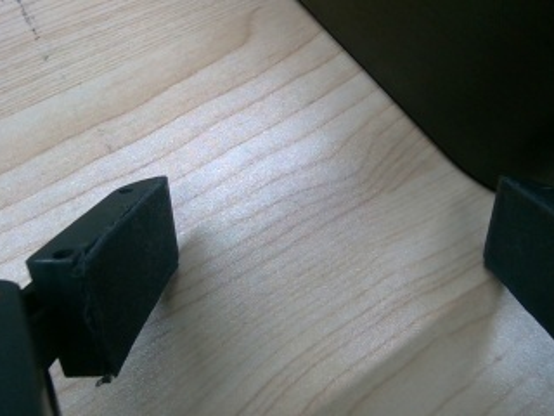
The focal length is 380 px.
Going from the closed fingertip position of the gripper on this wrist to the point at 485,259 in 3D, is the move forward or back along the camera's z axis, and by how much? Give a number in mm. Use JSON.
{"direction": "back", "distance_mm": 17}

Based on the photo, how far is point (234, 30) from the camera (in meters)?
0.133

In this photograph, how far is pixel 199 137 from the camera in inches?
4.56

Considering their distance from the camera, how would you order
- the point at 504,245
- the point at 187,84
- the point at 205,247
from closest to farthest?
the point at 504,245 → the point at 205,247 → the point at 187,84

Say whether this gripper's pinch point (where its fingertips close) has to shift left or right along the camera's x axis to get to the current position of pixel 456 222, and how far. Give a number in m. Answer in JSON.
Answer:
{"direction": "right", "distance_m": 0.031}

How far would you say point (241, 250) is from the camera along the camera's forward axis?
3.97 inches

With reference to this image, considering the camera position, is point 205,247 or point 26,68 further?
point 26,68

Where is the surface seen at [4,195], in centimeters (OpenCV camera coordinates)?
(-7.7, -0.4, 11.1)

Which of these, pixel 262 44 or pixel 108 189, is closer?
pixel 108 189

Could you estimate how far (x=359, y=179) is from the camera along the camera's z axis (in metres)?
0.107

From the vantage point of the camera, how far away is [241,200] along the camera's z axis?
0.107 meters

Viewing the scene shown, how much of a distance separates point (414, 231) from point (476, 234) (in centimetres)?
1.7

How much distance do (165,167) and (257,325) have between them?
5.3 cm

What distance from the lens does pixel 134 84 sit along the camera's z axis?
0.125m

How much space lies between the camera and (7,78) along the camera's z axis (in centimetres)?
12.8

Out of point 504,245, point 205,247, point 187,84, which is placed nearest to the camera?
point 504,245

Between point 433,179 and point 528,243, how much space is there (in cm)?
3.8

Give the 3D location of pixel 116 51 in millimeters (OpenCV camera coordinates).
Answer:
(-54, -54, 132)

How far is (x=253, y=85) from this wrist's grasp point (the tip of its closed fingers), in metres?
0.055

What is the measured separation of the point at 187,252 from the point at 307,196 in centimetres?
3.6

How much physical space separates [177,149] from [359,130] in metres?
0.055

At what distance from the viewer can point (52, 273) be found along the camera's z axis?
6.0 cm

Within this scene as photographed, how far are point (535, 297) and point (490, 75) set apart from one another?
0.048 m

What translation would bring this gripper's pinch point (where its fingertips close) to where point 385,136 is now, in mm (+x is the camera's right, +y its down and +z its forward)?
(14, -29, 2)

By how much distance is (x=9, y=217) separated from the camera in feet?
0.354

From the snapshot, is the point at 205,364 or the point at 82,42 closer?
the point at 205,364

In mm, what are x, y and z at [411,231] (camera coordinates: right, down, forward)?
(37, 6, 100)
